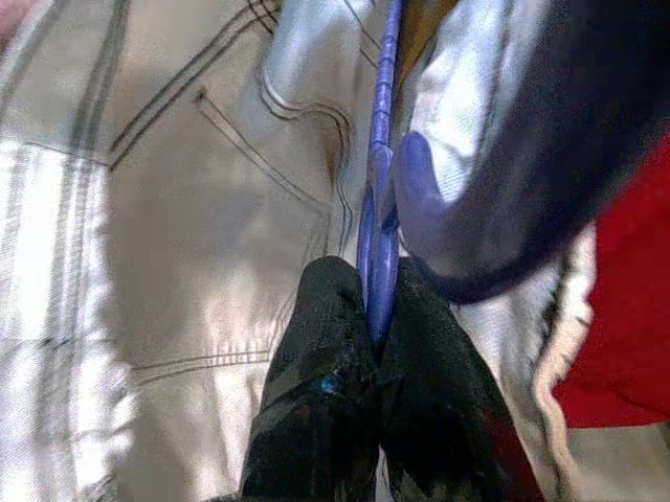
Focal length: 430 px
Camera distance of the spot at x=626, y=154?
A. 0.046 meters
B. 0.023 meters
A. 0.046 meters
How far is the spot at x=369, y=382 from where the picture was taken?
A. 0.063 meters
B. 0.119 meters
A. 0.063 meters
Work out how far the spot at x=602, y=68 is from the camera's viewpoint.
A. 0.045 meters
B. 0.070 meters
A. 0.045 meters
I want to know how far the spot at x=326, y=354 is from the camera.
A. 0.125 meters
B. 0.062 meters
B. 0.062 meters
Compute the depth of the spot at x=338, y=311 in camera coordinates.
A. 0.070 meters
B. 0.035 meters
A. 0.070 meters
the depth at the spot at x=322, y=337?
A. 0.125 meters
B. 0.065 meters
B. 0.065 meters
